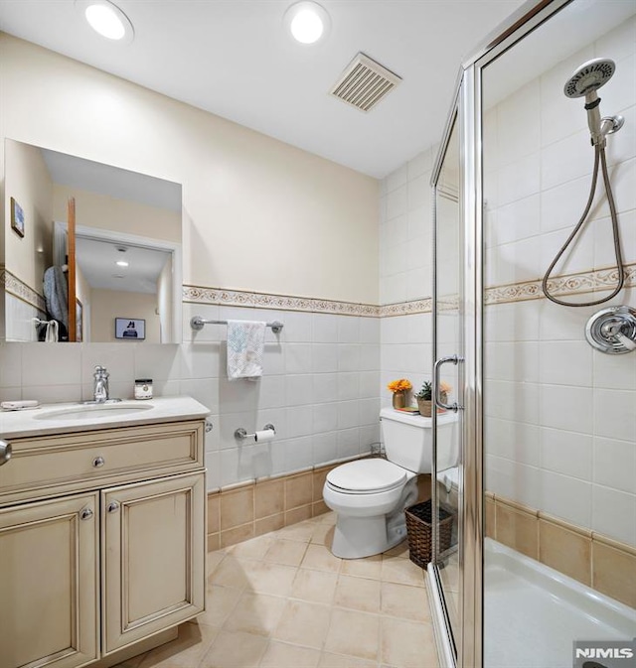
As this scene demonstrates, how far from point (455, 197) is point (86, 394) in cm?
168

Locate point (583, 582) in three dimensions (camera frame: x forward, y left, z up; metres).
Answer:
(1.26, -0.99, -0.93)

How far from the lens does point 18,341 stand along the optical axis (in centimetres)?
132

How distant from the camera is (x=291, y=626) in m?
1.29

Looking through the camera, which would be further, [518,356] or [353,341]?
[353,341]

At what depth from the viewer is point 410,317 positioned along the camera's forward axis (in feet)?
7.19

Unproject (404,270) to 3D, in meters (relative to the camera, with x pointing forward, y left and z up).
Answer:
(2.25, -0.58, 0.42)

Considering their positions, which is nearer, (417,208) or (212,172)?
(212,172)

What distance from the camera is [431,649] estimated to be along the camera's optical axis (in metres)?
1.18

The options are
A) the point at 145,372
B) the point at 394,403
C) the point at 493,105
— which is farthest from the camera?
the point at 394,403

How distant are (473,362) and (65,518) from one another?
1282mm

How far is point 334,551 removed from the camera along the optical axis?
67.9 inches

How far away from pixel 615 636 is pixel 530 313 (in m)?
1.14

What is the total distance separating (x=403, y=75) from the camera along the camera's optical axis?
1.57 m

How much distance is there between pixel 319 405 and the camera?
2.14 meters

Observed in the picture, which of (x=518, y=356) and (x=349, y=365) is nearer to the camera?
(x=518, y=356)

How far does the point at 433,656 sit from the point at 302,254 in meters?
1.93

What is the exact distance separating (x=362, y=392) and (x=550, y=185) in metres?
1.53

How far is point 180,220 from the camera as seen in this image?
1.69 metres

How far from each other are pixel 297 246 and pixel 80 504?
5.32 feet

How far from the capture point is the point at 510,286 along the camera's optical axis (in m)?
1.43

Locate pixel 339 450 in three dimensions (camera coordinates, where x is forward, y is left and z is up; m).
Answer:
(2.22, -0.14, -0.76)

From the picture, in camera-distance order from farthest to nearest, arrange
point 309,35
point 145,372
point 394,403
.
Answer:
1. point 394,403
2. point 145,372
3. point 309,35
